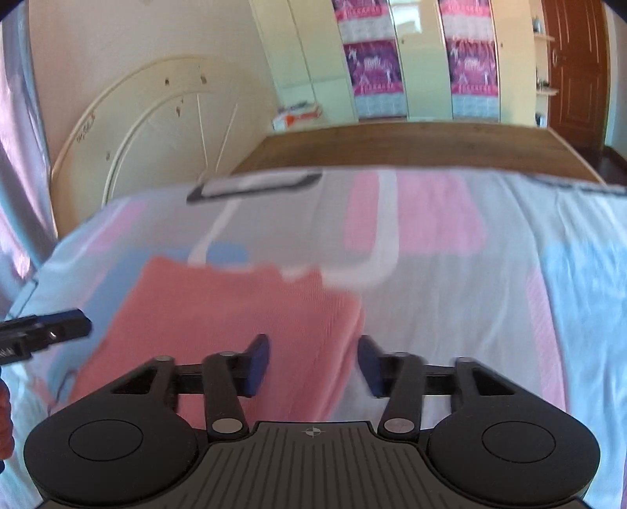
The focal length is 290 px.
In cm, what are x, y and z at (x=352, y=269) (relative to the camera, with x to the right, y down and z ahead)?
(3.6, -0.2, 28.2)

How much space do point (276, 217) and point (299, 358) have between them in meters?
0.219

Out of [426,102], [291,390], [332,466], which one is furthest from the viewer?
[426,102]

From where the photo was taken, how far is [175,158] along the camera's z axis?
1151 mm

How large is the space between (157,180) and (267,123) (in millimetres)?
1210

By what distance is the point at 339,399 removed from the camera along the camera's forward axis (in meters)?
0.193

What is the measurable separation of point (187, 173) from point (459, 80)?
6.702ft

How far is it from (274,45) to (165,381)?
255.4 cm

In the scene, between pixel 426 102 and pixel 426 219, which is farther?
pixel 426 102

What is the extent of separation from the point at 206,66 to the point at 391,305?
1.674m

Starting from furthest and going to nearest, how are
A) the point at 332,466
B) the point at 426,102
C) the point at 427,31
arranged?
the point at 426,102, the point at 427,31, the point at 332,466

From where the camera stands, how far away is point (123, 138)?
0.859m

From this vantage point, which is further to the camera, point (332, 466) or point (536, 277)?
point (536, 277)

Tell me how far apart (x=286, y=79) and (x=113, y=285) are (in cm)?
231.6

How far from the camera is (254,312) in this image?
25.2cm

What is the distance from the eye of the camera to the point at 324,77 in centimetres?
196.6

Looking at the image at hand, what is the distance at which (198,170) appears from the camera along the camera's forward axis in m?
1.307

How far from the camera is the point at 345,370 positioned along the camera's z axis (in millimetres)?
202

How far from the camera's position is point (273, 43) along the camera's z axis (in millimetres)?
1799

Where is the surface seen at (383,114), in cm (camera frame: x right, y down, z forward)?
(54.9, -127.8, 208.6)

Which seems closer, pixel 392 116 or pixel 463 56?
pixel 463 56

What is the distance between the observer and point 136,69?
83.1cm

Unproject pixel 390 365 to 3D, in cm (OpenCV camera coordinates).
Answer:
(2.5, 3.1, 9.1)
